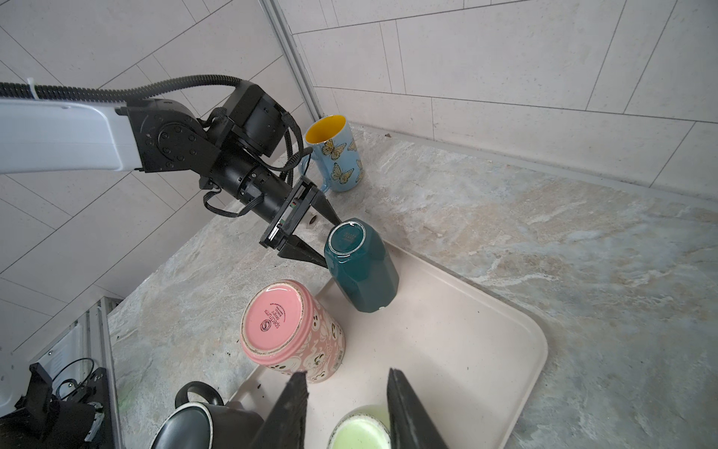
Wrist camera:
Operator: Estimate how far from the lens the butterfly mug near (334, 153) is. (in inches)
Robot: 18.1 inches
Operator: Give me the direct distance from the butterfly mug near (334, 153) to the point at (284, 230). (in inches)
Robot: 7.7 inches
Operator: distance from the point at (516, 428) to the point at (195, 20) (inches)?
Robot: 33.2 inches
